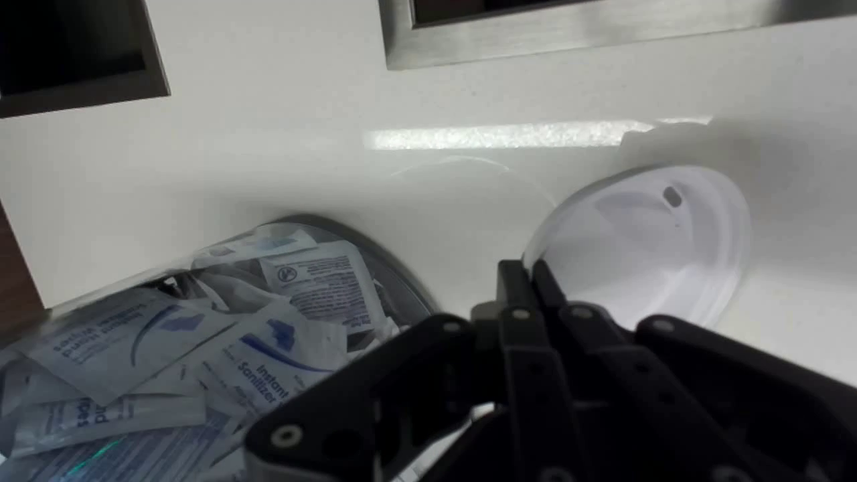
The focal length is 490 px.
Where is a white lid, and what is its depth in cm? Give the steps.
Location: (659, 252)
Opposite edges: (525, 250), (749, 244)
Span in the image = √((749 − 525)² + (250 − 244)²) = 224 px
Physical span ≈ 8.2 cm
Distance = focal length × physical span ÷ span in the image = 490 × 8.2 ÷ 224 = 17.9 cm
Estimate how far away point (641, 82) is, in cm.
18.4
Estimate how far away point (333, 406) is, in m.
0.093
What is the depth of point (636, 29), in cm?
17.8
